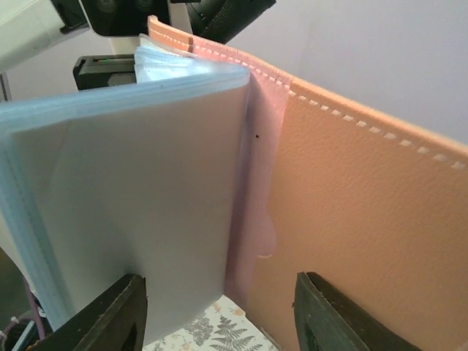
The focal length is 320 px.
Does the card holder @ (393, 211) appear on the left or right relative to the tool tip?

Right.

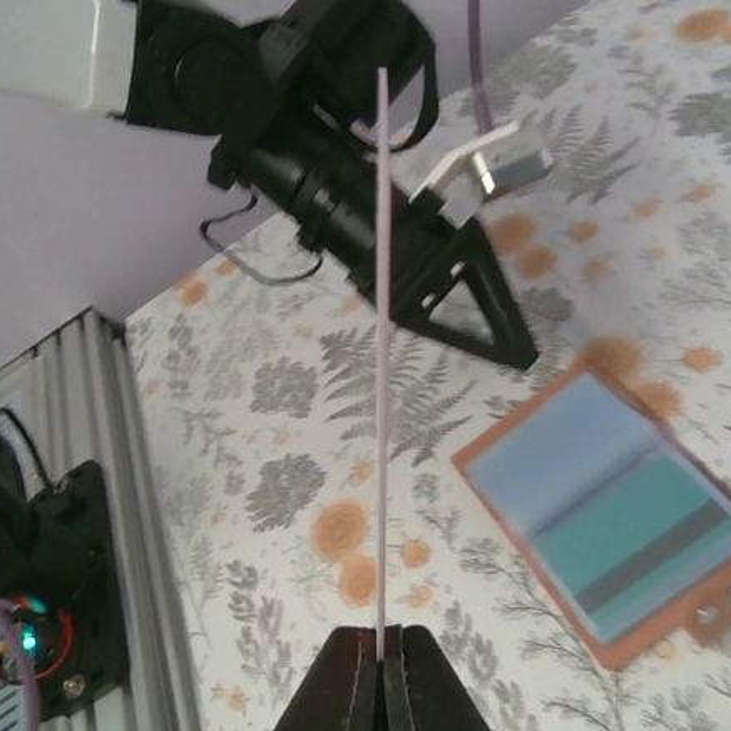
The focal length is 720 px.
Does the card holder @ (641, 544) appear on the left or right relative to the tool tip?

Right.

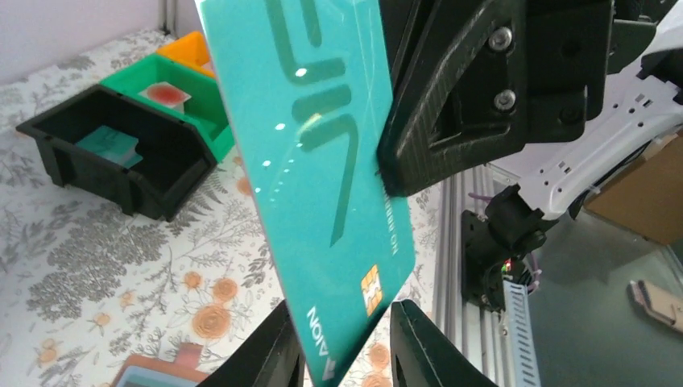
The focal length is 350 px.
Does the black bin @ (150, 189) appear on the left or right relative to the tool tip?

Left.

